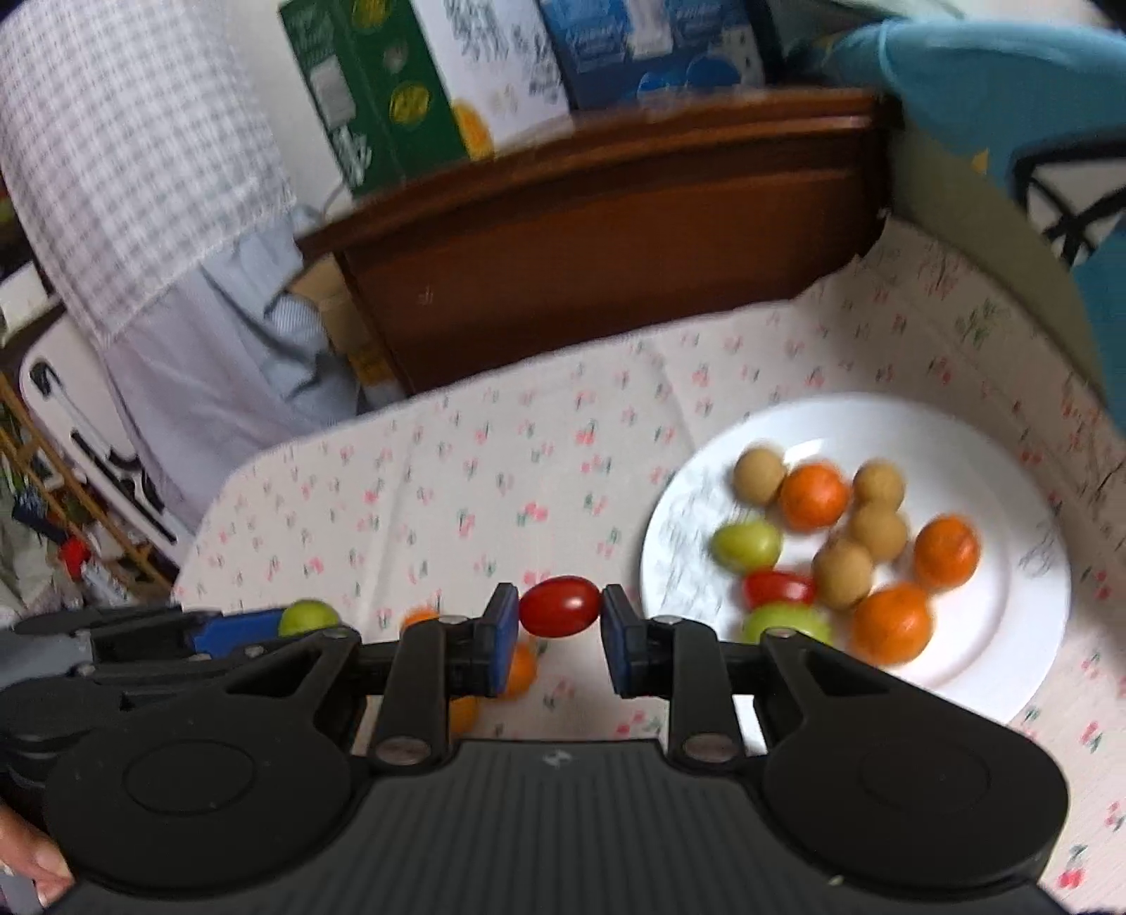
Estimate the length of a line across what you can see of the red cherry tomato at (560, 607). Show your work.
Actual span ≈ 1.8 cm
Opposite edges: (560, 576), (560, 638)
Apparent span = 638 - 576 = 62 px
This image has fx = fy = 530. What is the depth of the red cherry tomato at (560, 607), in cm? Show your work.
Depth = focal length * actual span / apparent span = 530 * 1.8 / 62 = 15.4 cm
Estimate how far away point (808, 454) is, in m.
0.254
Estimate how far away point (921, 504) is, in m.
0.209
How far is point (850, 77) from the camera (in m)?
0.283
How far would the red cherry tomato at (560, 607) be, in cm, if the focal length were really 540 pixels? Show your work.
Depth = focal length * actual span / apparent span = 540 * 1.8 / 62 = 15.7 cm
